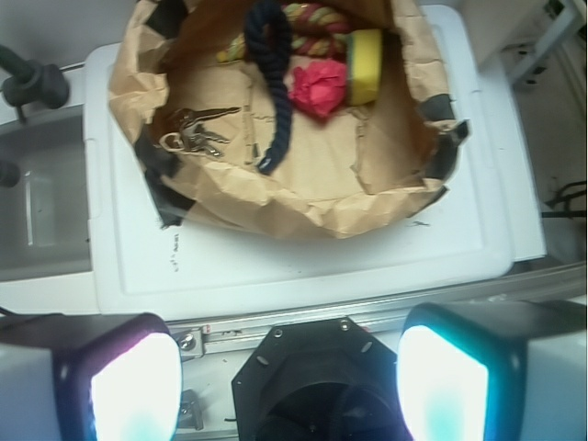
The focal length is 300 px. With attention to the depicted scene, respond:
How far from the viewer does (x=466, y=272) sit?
0.951ft

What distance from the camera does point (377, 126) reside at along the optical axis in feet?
0.961

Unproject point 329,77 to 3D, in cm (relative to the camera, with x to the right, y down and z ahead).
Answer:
(4.5, -13.2, 26.8)

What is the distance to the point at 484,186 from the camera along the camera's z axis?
0.294m

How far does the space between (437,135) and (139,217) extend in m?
0.282

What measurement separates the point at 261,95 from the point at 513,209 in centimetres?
28.0

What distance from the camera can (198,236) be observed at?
0.307 meters

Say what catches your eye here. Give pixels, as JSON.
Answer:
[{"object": "blue rope", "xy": [272, 84]}]

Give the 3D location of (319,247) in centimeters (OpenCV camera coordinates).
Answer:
(3.9, 2.2, 29.8)

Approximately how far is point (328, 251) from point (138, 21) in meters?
0.249

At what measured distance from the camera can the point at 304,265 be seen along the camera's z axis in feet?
0.976

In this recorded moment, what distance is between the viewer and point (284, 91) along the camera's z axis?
0.293 meters

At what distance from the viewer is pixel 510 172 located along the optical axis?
29.4cm

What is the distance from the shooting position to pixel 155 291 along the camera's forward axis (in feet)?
1.002

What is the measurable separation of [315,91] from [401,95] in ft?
0.280
